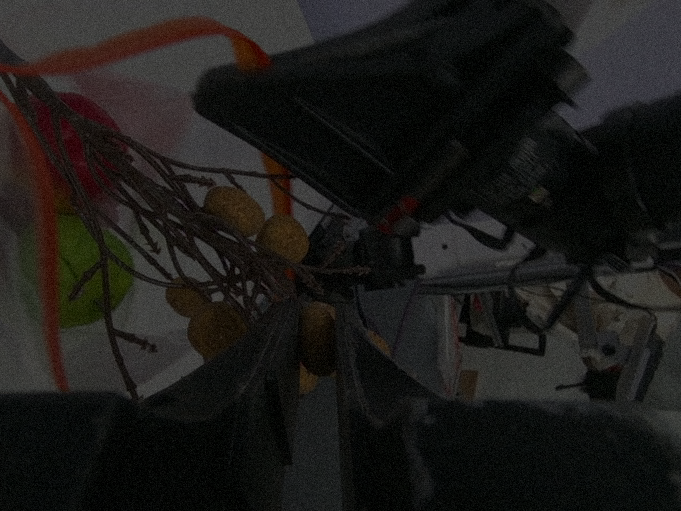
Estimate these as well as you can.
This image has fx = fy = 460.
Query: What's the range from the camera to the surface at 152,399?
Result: About 7.3 cm.
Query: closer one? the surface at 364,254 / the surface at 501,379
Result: The surface at 364,254.
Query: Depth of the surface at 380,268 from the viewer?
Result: About 56.3 cm.
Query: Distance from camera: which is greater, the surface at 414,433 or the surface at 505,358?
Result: The surface at 505,358.
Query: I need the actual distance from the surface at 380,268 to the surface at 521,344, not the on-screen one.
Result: About 146.1 cm.
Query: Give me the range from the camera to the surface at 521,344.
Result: About 182.0 cm.
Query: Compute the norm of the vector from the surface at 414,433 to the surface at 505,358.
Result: About 314.5 cm.
